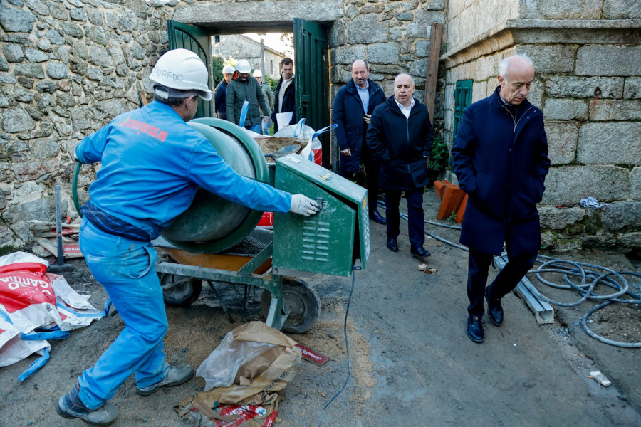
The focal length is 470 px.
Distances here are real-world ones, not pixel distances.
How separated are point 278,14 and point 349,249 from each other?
18.6 ft

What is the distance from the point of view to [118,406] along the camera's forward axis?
256cm

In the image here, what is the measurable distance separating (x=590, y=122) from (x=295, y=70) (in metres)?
4.12

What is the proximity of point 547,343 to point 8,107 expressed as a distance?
16.4ft

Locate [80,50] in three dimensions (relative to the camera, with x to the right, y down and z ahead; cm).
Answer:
(-273, -185, 537)

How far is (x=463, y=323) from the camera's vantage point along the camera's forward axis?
11.3ft

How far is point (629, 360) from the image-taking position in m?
2.98

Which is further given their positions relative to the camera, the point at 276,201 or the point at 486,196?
the point at 486,196

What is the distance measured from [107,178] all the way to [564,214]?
13.8 ft

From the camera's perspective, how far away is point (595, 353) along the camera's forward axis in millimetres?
3072

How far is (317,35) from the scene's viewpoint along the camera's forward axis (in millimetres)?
7281

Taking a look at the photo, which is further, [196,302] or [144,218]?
[196,302]

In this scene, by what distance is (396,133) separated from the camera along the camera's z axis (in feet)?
15.4

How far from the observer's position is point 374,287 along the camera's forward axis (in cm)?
409

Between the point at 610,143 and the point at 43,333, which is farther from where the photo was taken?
the point at 610,143

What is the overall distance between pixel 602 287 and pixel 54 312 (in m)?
4.25

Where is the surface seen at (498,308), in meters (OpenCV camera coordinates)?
(1.29, 0.69, 3.43)

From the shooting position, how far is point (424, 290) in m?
4.04

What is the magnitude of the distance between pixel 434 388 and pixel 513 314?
3.90 feet

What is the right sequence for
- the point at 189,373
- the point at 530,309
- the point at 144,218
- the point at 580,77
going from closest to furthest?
the point at 144,218, the point at 189,373, the point at 530,309, the point at 580,77

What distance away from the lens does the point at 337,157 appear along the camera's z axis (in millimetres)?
7711

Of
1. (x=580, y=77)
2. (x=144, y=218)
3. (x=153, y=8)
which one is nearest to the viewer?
(x=144, y=218)

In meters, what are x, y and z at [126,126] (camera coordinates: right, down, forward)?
(-0.93, -0.42, 2.27)
